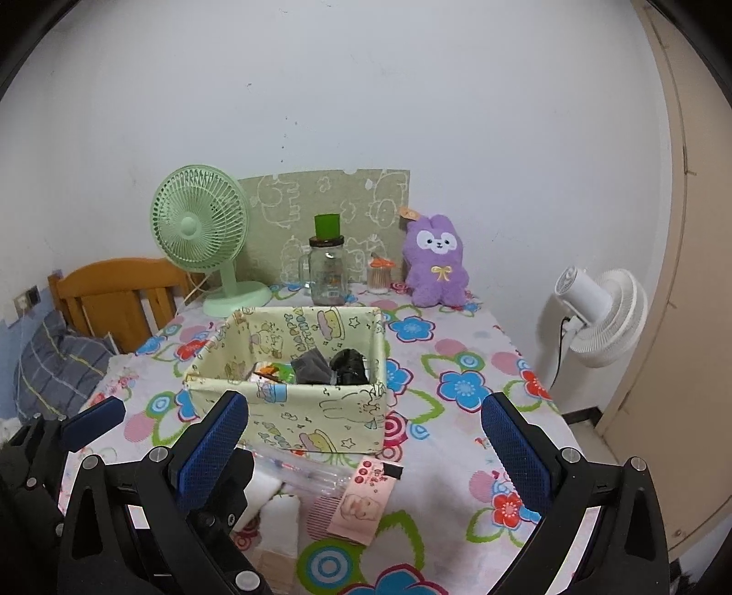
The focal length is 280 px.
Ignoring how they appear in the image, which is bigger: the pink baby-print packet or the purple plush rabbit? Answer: The purple plush rabbit.
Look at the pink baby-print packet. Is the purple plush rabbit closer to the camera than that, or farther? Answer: Farther.
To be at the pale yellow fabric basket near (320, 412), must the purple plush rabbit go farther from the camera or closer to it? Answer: Closer.
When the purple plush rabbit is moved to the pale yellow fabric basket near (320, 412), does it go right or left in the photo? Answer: Left.
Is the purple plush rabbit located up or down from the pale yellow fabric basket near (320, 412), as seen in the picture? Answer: Up.
